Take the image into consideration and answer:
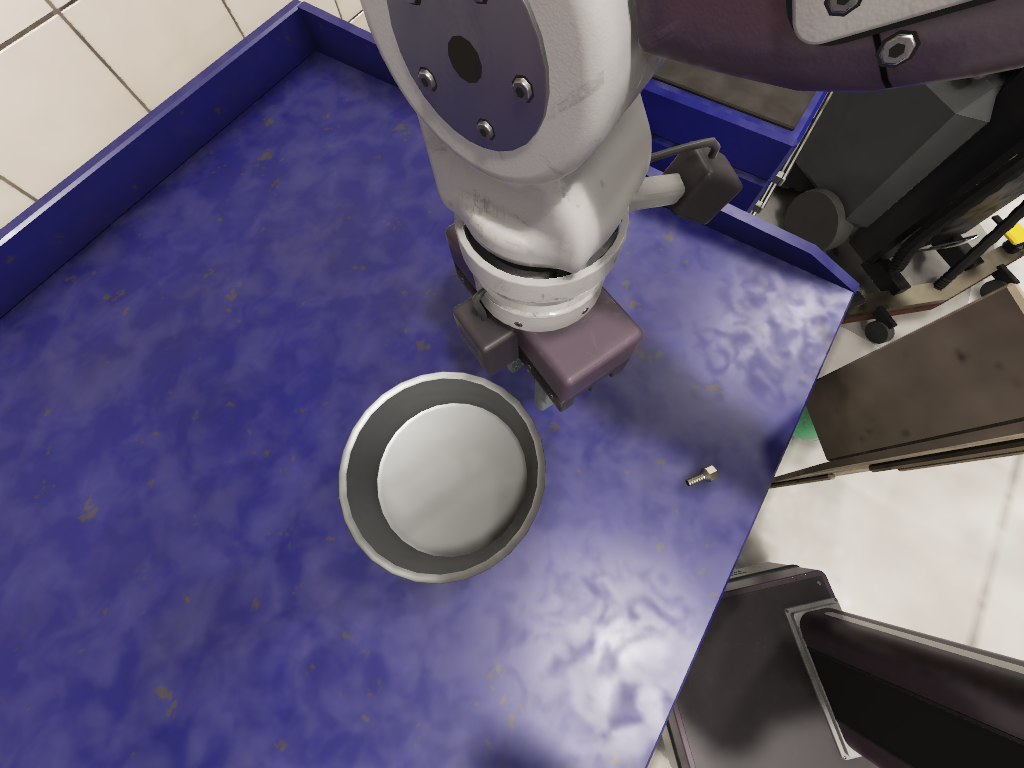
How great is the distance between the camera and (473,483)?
40.9 centimetres

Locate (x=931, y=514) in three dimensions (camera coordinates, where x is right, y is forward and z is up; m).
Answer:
(1.244, 1.175, -0.387)

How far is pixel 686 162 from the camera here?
173mm

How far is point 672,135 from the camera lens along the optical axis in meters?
0.62

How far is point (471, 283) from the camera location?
22.8 cm

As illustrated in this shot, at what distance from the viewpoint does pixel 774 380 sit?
43.7 centimetres

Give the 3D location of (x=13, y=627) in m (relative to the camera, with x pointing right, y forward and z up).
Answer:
(-0.480, 0.381, -0.234)

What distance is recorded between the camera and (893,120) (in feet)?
3.59

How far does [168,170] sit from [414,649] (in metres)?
0.71

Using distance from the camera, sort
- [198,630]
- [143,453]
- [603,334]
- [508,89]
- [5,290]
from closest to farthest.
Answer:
[508,89] < [603,334] < [198,630] < [143,453] < [5,290]

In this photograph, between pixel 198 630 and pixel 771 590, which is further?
pixel 771 590

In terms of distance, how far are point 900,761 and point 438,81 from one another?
1.14m

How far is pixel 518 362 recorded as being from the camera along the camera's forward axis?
1.101 feet

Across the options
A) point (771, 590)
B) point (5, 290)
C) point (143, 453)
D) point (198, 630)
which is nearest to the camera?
point (198, 630)

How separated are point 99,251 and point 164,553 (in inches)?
16.64

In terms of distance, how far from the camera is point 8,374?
18.62 inches

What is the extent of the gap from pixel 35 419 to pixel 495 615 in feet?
1.85

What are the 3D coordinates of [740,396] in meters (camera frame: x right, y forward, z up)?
(0.249, 0.432, -0.014)

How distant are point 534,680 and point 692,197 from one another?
1.289 ft

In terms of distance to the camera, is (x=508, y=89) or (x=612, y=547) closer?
(x=508, y=89)

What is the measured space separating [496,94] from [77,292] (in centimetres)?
70.1

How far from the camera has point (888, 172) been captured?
3.753 feet

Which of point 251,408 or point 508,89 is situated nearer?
point 508,89
